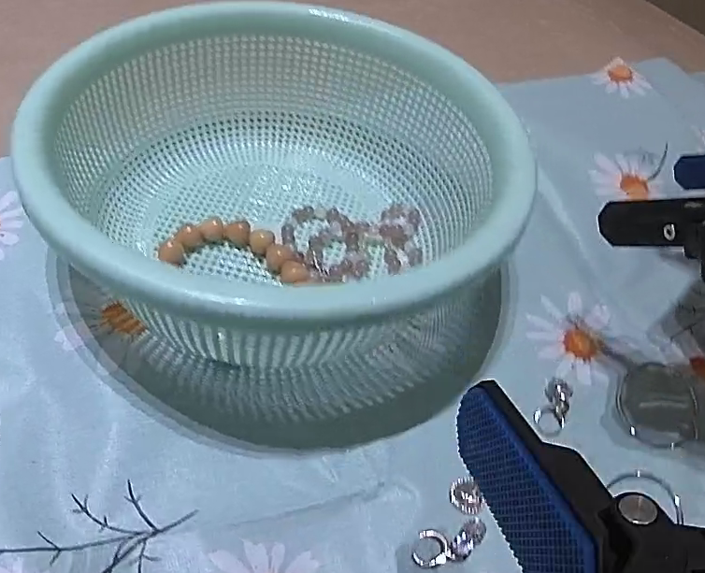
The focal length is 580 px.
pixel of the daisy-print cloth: (245, 486)
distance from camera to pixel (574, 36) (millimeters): 488
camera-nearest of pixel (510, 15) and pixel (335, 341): pixel (335, 341)
